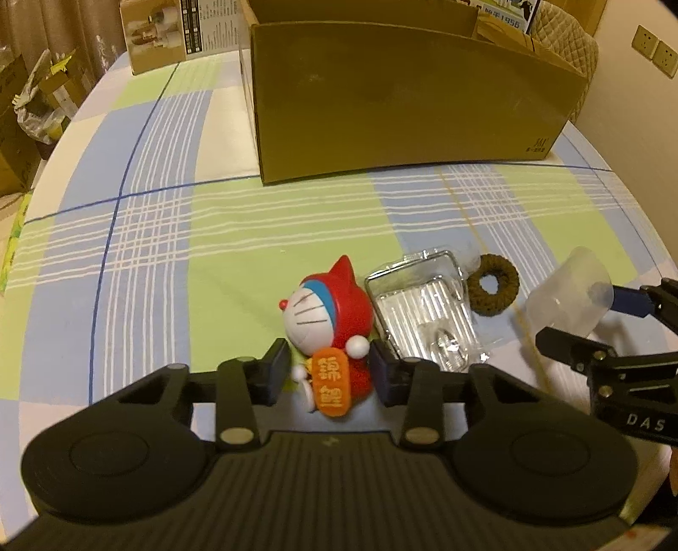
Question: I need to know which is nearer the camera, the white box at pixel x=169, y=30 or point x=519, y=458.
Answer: Point x=519, y=458

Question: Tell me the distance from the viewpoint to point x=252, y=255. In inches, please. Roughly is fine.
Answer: Approx. 8 in

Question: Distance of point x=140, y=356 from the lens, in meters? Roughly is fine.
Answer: Approx. 0.16 m

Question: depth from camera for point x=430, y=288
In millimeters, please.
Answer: Approx. 168 mm

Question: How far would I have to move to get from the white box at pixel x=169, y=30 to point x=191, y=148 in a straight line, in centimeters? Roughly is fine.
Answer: Approx. 26 cm

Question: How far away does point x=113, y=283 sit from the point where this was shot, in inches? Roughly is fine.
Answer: Approx. 7 in

